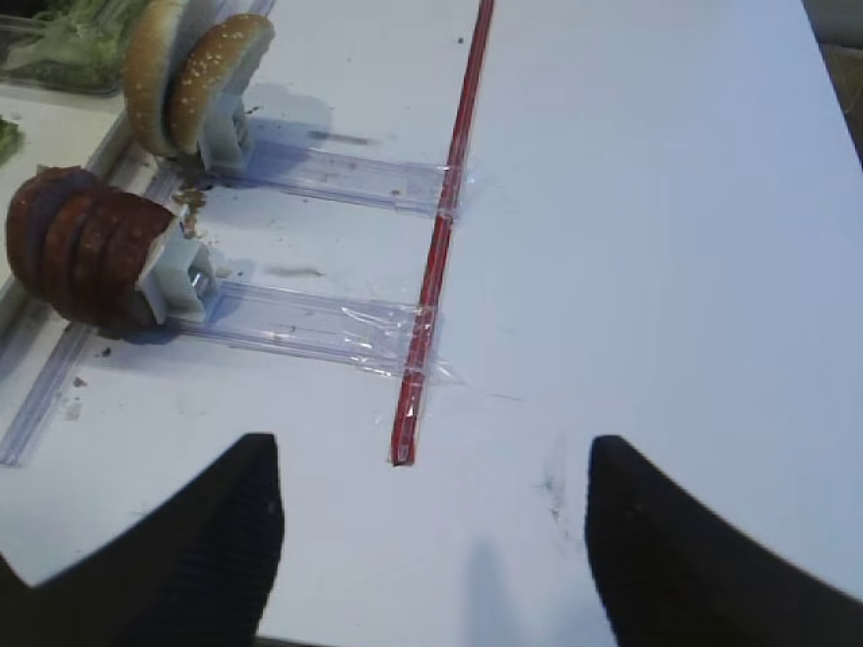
Operator: How far ahead of your fingertips is the patties at pixel (88, 248), counting only the way the gripper faces? (Unit: centimetres)
Robot: About 17.5 centimeters
Operator: In the left-right direction, how far is the patties at pixel (88, 248) from the fingers? (Unit: centimetres)
Robot: Left: 14.7 centimeters
